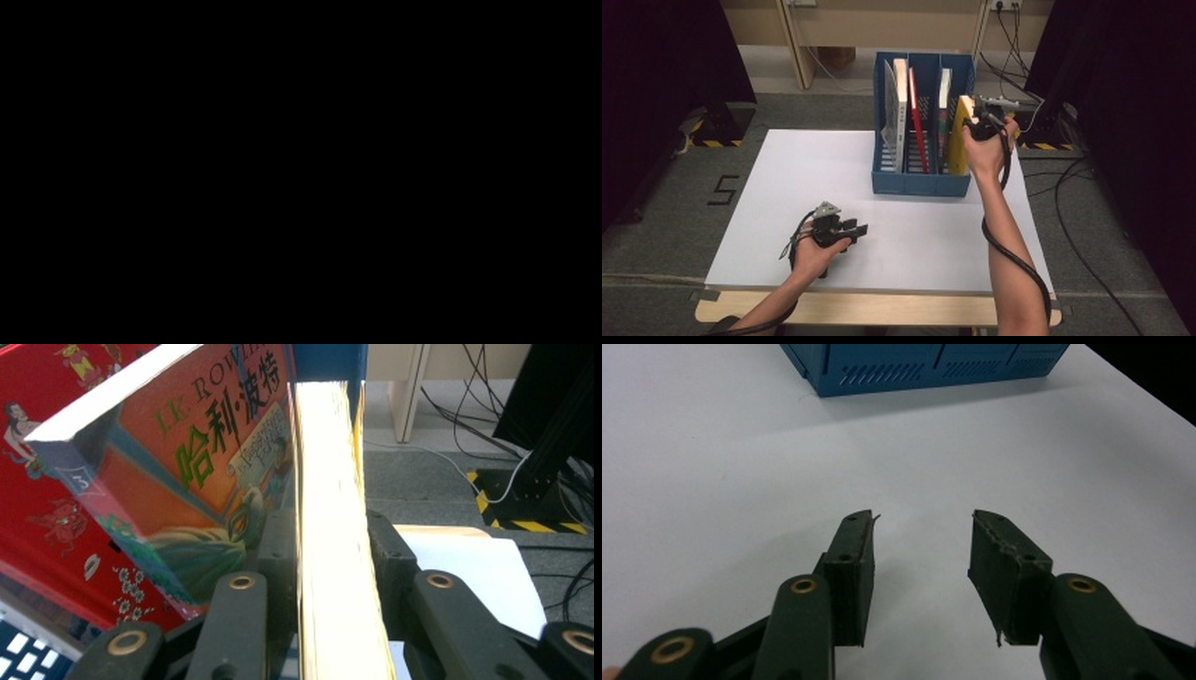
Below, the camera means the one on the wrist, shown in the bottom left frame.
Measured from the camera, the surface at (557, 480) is 1245 mm away.
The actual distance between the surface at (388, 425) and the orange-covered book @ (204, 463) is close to 1722 mm.
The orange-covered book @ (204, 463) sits 133 mm from the camera.
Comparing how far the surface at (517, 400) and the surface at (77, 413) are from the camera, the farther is the surface at (517, 400).
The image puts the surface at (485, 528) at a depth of 1180 mm.
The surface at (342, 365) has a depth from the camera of 227 mm.
